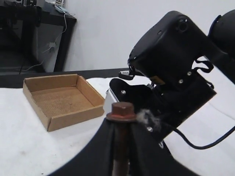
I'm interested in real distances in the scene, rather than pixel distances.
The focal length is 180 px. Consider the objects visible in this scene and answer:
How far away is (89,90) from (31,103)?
0.155 m

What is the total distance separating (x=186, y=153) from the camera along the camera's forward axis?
0.464m

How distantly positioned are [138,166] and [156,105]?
0.144 meters

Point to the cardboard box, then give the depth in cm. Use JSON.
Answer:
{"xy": [63, 99], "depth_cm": 48.8}

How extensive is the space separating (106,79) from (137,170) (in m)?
0.601

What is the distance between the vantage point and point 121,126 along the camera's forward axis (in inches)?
4.00

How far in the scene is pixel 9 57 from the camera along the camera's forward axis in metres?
1.873

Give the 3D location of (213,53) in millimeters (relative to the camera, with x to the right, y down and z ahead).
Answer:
(106, -29, 203)

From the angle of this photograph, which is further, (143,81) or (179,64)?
(143,81)

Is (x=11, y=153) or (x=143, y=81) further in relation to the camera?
(x=143, y=81)

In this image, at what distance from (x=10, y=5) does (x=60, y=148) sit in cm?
103.2

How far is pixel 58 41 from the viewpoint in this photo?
4.939ft

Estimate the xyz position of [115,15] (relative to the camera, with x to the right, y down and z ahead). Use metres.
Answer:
(-0.012, -0.393, 1.107)

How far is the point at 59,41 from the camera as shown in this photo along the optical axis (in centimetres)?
150.0

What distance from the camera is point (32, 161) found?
0.315m

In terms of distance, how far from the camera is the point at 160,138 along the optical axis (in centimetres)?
22.2

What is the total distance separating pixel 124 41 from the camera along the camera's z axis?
1093mm

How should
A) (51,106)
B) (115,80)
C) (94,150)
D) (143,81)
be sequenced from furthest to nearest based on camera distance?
(143,81), (51,106), (115,80), (94,150)
